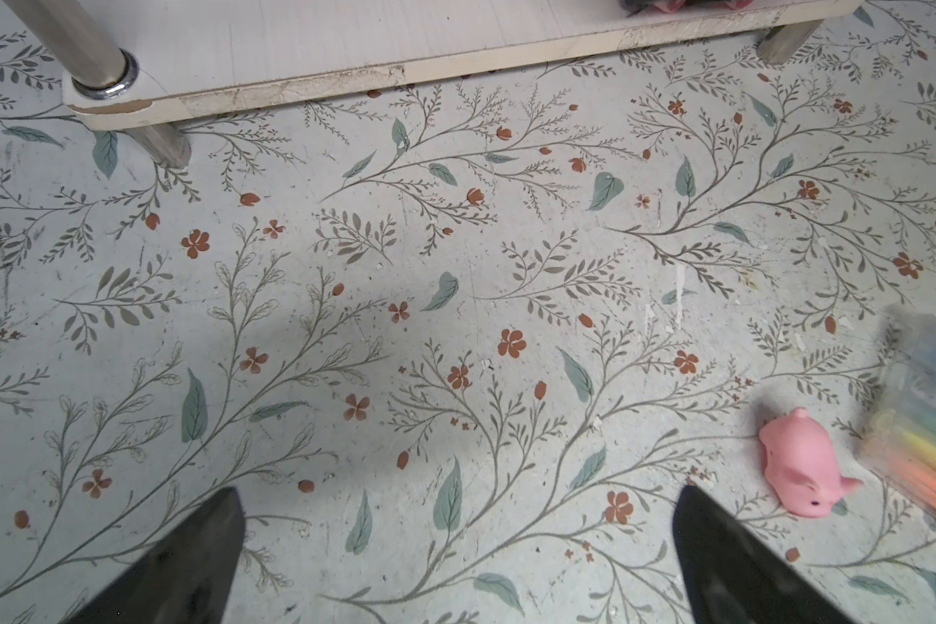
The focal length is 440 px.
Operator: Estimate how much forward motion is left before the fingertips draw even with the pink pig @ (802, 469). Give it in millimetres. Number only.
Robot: 89
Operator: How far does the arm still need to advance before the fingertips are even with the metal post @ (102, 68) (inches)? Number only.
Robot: 7
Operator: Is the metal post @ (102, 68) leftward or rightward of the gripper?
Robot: left
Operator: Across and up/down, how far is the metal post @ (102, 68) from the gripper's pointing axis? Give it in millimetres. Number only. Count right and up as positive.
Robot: [-169, 73]
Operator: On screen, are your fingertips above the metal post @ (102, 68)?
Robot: no
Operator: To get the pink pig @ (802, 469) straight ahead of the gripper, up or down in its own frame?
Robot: down
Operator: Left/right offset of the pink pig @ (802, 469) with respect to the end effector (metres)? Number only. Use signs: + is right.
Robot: 0.18
